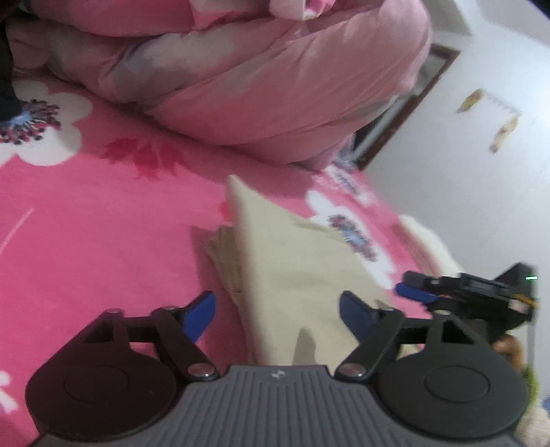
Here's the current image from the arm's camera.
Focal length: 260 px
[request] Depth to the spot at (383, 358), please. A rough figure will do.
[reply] 6 centimeters
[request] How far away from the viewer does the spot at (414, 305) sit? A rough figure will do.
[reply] 45 centimeters
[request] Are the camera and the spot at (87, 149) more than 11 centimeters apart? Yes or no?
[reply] Yes
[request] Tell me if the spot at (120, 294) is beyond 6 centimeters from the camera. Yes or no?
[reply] Yes
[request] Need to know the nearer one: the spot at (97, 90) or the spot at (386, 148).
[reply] The spot at (97, 90)
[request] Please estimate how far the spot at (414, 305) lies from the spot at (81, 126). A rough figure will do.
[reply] 63 centimeters
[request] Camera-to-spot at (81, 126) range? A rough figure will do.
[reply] 24 centimeters
